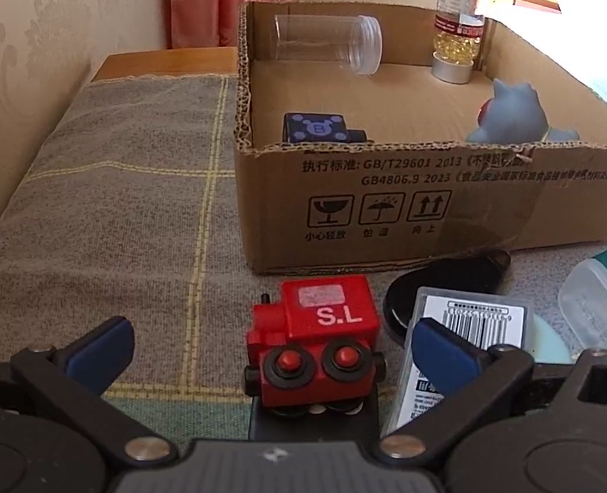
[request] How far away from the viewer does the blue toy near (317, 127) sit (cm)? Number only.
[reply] 24.0
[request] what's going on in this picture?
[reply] a gripper is reaching over a cloth-covered table toward a small toy, with an open cardboard box of odds and ends behind it.
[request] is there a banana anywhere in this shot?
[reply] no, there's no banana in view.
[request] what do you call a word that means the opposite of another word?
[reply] it's called an antonym.
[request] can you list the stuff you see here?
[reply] red toy, cardboard box, clear jar, barcoded plastic case, gray figurine, black object, tablecloth
